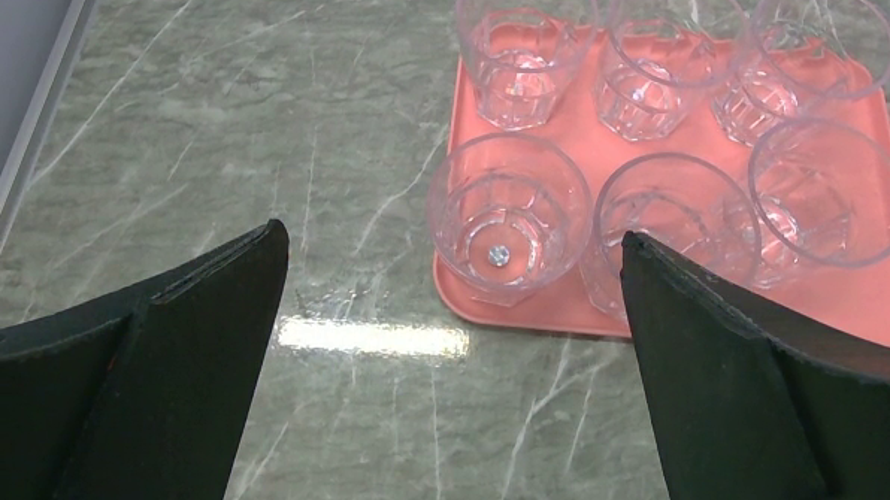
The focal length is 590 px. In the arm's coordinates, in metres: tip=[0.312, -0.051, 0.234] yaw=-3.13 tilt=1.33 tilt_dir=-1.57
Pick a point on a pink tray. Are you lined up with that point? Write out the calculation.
Pink tray: at (877, 303)
Where the gripper would land if lowered straight down: (449, 361)
Gap right in the image ≈ 0.269 m
Gap up in the image ≈ 0.039 m
Image right, in the arm's axes = (cos(yaw), sin(yaw)) = (cos(-3.13), sin(-3.13)) = (-1.000, -0.012)
Image up, in the arm's axes = (-sin(yaw), cos(yaw)) = (0.012, -1.000)
Move = gap right * image right + gap up * image up = 0.269 * (-1.000, -0.012) + 0.039 * (0.012, -1.000) = (-0.269, -0.042) m
Target = tip + move = (0.312, -0.051) + (-0.269, -0.042) = (0.043, -0.093) m
Length of the move = sqrt((-0.269)^2 + (-0.042)^2) = 0.272 m
Lined up (within 0.02 m)? 0.272 >= 0.02, so no
